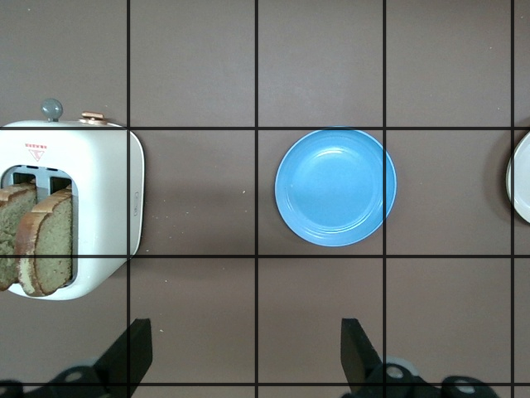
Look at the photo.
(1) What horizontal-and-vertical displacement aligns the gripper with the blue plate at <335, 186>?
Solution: Move 124 millimetres right and 55 millimetres up.
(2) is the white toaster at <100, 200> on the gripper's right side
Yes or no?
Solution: no
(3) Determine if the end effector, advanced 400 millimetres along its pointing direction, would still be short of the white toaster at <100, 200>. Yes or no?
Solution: no
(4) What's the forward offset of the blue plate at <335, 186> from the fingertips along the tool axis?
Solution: 382 millimetres in the pointing direction.
